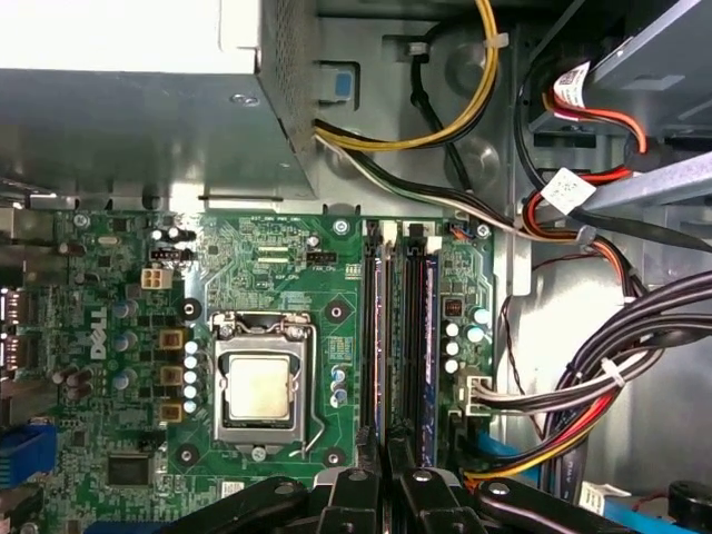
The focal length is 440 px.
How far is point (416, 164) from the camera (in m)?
0.24
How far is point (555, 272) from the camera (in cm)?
24.3
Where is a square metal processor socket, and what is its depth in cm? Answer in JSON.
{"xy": [258, 378], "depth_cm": 21.9}
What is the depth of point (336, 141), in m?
0.21
